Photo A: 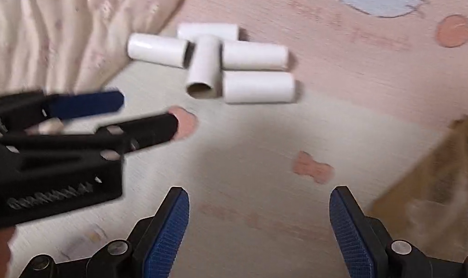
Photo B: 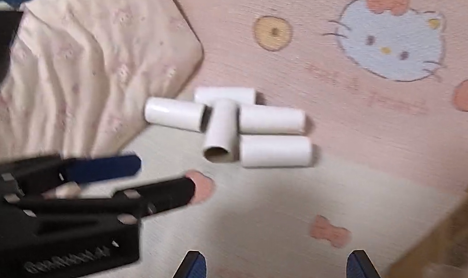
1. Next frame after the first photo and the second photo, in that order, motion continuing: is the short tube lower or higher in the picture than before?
lower
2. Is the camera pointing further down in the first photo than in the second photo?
yes
